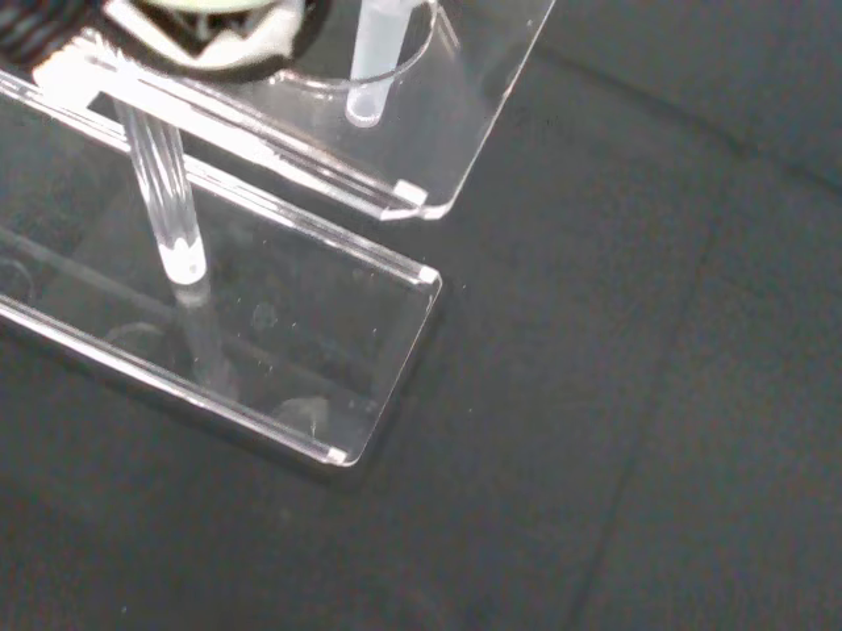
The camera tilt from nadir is 25°.
